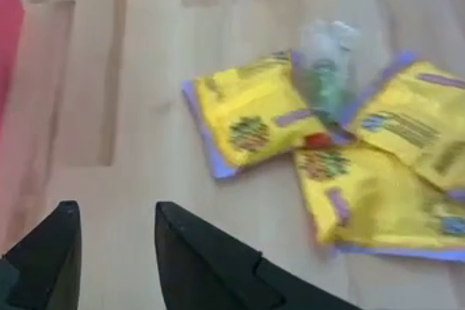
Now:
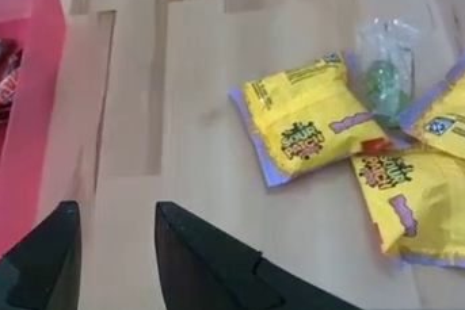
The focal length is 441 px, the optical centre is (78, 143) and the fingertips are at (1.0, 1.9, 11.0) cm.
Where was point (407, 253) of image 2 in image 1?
[341, 242]
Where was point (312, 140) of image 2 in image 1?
[258, 133]
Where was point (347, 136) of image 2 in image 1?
[291, 130]
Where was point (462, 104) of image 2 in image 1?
[394, 103]
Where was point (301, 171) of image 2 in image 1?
[247, 163]
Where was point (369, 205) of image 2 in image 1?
[308, 196]
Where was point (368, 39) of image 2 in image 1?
[311, 38]
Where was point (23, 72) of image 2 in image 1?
out of view
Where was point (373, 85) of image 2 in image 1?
[315, 83]
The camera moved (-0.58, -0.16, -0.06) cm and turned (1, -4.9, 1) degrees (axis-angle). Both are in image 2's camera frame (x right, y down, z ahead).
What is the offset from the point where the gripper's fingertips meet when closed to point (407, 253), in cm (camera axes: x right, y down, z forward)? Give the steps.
In image 1: (341, 242)
Lens distortion: small
Corrected for the turn = (341, 242) rotated by (-1, 4.9, -1) degrees = (398, 251)
Shift in x = 398 − 407 = -9 px, too small to triangulate
Depth ≈ 22.2 cm
Right of the camera ≈ 16.8 cm
Down from the camera ≈ 5.6 cm
From the fingertips = (right, down, depth) − fingertips = (16.8, 5.6, 22.2) − (1.0, 1.9, 11.0) = (15.8, 3.7, 11.2) cm
Is that point where the fingertips would close? no
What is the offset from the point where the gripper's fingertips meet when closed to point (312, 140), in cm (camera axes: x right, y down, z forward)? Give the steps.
In image 1: (258, 133)
Lens distortion: small
Corrected for the turn = (258, 133) rotated by (-1, 4.9, -1) degrees = (303, 137)
Shift in x = 303 − 312 = -9 px, too small to triangulate
Depth ≈ 25.1 cm
Right of the camera ≈ 13.5 cm
Down from the camera ≈ -0.2 cm
From the fingertips = (right, down, depth) − fingertips = (13.5, -0.2, 25.1) − (1.0, 1.9, 11.0) = (12.5, -2.1, 14.1) cm
Is that point where the fingertips would close? no
